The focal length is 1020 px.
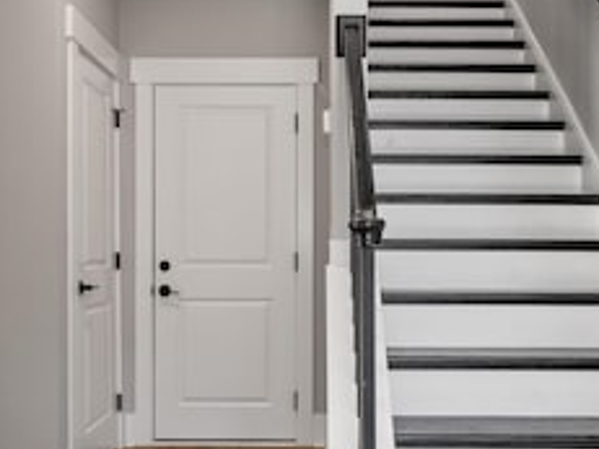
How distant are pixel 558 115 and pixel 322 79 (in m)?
1.71

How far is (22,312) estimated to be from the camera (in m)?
4.28

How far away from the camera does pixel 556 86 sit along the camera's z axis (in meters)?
4.29

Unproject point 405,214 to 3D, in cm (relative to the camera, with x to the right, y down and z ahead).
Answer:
(38, -4, 358)

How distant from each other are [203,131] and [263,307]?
102 centimetres

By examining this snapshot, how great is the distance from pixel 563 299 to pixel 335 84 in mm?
1217

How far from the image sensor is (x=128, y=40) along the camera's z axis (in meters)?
5.59

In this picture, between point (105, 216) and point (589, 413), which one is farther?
point (105, 216)

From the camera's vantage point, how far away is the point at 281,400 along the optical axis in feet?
18.0

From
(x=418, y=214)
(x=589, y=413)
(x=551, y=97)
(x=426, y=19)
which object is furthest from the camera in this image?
(x=426, y=19)

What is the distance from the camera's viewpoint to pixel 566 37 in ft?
13.6

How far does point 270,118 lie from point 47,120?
159cm

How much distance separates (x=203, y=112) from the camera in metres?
5.60

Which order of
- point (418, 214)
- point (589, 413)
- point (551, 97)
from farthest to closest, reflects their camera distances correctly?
point (551, 97) > point (418, 214) > point (589, 413)

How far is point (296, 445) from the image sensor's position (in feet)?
17.8

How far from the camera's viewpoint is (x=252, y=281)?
552cm

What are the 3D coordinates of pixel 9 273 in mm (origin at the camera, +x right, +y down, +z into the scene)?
(-1222, 209, 4305)

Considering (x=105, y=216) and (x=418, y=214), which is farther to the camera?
(x=105, y=216)

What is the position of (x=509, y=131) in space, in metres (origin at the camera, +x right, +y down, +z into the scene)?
(0.84, -0.37, 4.06)

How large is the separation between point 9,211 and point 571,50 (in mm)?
2421

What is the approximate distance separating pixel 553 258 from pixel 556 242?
0.18 feet

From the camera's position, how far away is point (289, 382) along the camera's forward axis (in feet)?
18.0
